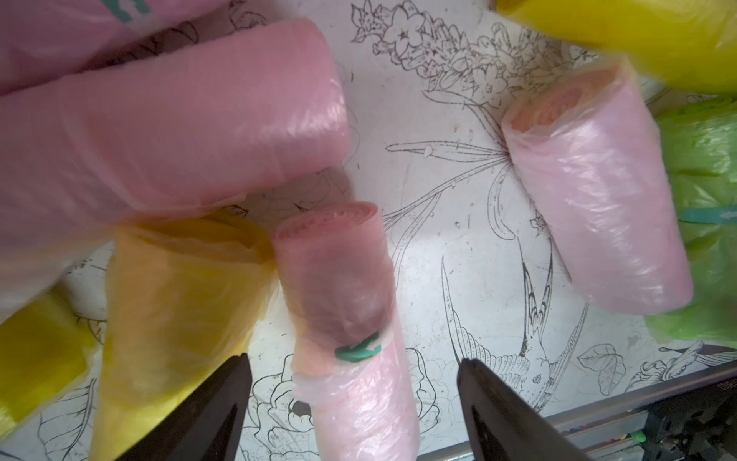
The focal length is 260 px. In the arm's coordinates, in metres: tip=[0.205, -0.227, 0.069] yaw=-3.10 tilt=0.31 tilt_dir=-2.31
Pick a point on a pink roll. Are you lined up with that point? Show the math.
Pink roll: pixel (342, 304)
Going straight down, the gripper lands at: (350, 348)
Offset right in the picture ≈ -0.002 m
Offset up in the picture ≈ 0.018 m
Picture right, in the arm's axes = (cos(yaw), sin(yaw)) = (cos(-3.10), sin(-3.10)) = (-0.999, -0.042)
Picture up, in the arm's axes = (-sin(yaw), cos(yaw)) = (0.042, -0.999)
Move = offset right × picture right + offset up × picture up = -0.002 × (-0.999, -0.042) + 0.018 × (0.042, -0.999) = (0.003, -0.018) m
Target = tip + move = (0.205, -0.227) + (0.003, -0.018) = (0.208, -0.245) m
Distance to move = √(0.003² + (-0.018)²) = 0.018 m
Lined up (within 0.02 m)? 0.018 < 0.02, so yes
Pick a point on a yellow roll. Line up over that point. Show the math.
Yellow roll: pixel (179, 304)
Going straight down, the gripper lands at: (350, 348)
Offset right in the picture ≈ -0.058 m
Offset up in the picture ≈ 0.027 m
Picture right, in the arm's axes = (cos(yaw), sin(yaw)) = (cos(-3.10), sin(-3.10)) = (-0.999, -0.042)
Picture up, in the arm's axes = (-sin(yaw), cos(yaw)) = (0.042, -0.999)
Move = offset right × picture right + offset up × picture up = -0.058 × (-0.999, -0.042) + 0.027 × (0.042, -0.999) = (0.059, -0.025) m
Target = tip + move = (0.205, -0.227) + (0.059, -0.025) = (0.264, -0.252) m
Distance to move = √(0.059² + (-0.025)²) = 0.064 m
Already lined up (within 0.02 m)? 0.064 ≥ 0.02, so no
